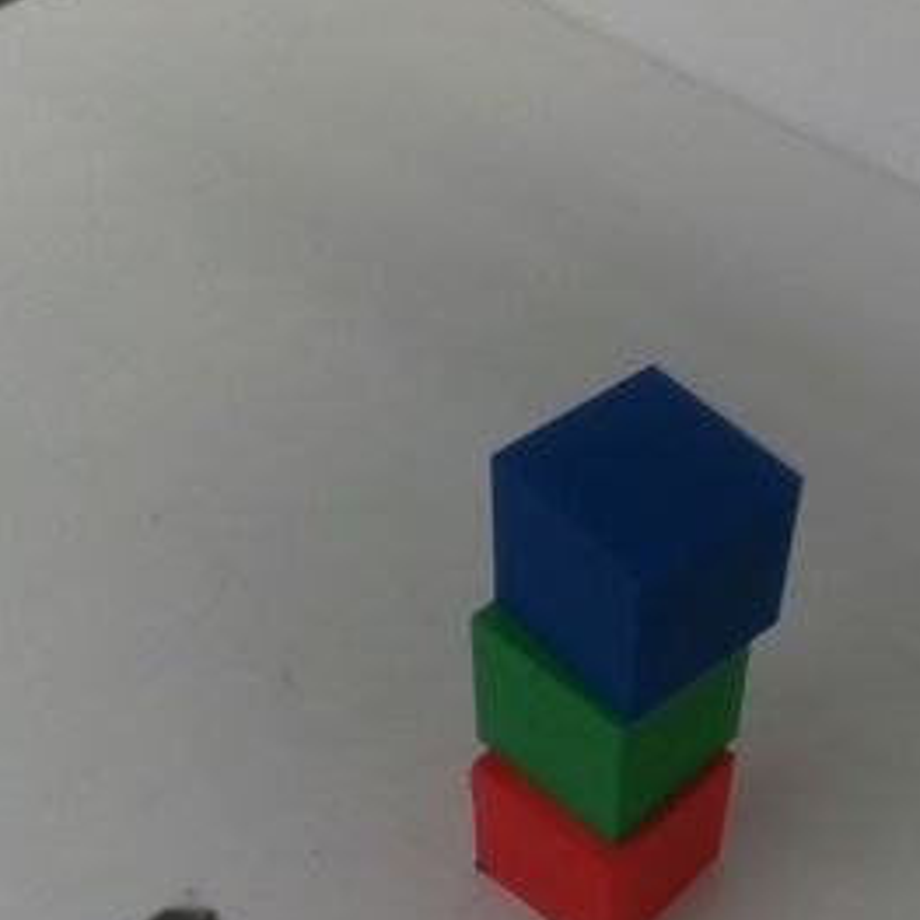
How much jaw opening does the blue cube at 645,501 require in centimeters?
6.9 centimeters
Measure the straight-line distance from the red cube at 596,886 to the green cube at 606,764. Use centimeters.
5.1 centimeters
